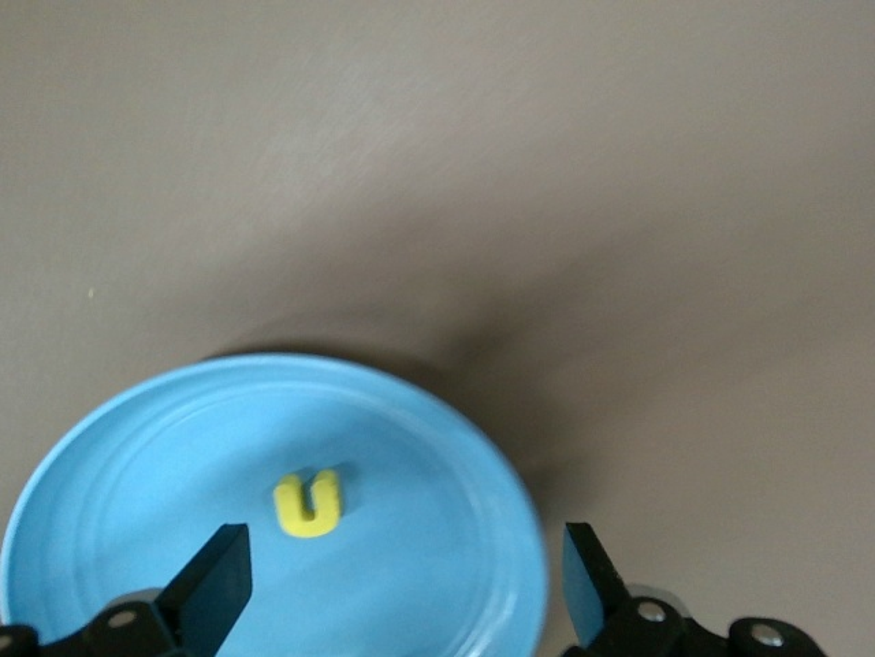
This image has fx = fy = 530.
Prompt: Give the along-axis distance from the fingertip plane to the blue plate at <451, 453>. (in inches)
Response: Roughly 1.4 in.

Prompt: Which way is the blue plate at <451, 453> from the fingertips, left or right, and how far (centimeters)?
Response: Right 1.4 cm.

